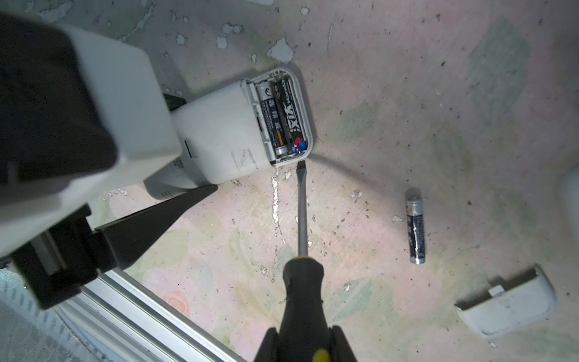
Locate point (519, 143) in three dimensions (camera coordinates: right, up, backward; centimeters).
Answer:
(13.6, 2.1, -13.7)

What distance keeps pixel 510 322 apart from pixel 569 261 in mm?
51

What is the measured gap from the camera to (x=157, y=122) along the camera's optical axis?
72 mm

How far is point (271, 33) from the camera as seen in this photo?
16.2cm

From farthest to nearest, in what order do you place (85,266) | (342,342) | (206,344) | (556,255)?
(206,344) > (556,255) > (85,266) > (342,342)

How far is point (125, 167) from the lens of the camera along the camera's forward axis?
2.51 inches

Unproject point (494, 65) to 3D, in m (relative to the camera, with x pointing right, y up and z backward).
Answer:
(0.116, 0.061, -0.135)

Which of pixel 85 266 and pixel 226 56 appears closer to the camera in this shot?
pixel 85 266

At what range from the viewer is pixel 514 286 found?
0.469 feet

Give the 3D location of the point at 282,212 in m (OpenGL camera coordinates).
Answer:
(-0.005, -0.024, -0.181)

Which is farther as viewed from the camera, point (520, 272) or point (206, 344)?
point (206, 344)

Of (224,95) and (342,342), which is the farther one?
(224,95)

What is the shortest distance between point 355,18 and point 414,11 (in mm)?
33

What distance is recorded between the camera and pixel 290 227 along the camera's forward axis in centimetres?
18.2

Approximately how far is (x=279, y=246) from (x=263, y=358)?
0.375ft

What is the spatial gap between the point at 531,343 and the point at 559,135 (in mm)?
134

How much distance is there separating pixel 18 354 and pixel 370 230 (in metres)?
0.44

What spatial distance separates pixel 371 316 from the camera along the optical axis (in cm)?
17.8

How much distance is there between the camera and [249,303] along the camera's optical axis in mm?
203

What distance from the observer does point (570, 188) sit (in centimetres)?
12.9

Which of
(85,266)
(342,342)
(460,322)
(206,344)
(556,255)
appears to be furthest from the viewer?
(206,344)

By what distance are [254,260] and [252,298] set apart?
0.116ft

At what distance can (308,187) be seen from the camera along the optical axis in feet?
0.57
